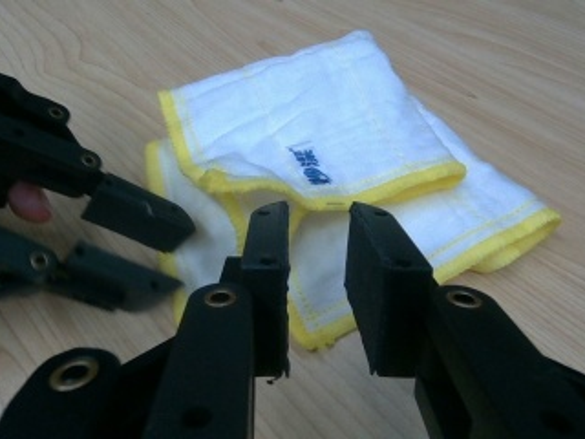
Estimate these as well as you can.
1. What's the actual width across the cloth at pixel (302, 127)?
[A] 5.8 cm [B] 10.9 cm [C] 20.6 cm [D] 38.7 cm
B
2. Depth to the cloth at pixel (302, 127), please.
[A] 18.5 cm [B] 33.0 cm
A
